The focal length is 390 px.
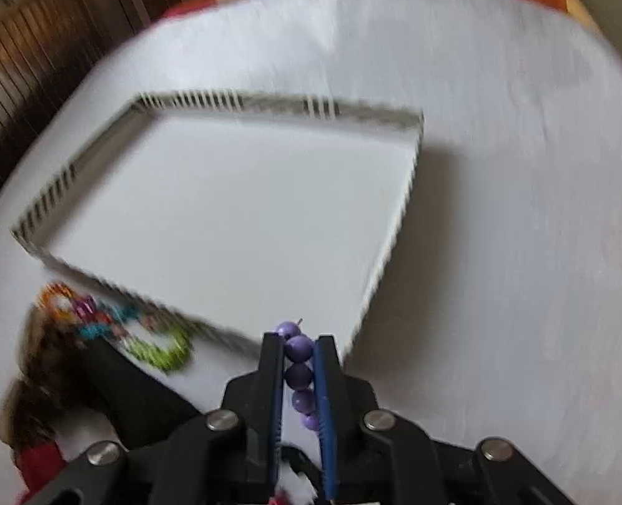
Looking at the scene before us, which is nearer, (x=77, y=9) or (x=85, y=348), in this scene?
(x=85, y=348)

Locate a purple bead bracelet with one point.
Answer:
(298, 374)

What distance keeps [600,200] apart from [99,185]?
48.9cm

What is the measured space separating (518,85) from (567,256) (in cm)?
19.7

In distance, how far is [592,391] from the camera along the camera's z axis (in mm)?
187

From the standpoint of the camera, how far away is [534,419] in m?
0.188

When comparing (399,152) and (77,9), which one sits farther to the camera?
(77,9)

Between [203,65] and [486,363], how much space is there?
432mm

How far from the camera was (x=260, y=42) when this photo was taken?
402 millimetres

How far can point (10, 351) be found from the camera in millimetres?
265

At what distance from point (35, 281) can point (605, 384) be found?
1.584 feet

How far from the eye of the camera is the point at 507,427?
0.190 meters

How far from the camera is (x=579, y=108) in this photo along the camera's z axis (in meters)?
0.309

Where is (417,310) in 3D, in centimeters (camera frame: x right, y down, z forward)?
(6.9, 3.8, 24.2)

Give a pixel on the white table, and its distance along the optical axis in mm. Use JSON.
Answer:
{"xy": [559, 257], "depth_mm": 243}

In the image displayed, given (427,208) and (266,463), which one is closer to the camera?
(266,463)

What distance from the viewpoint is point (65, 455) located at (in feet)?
0.685

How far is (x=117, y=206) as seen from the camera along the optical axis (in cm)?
33.9

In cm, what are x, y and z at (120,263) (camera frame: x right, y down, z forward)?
(-16.2, 1.0, 29.9)
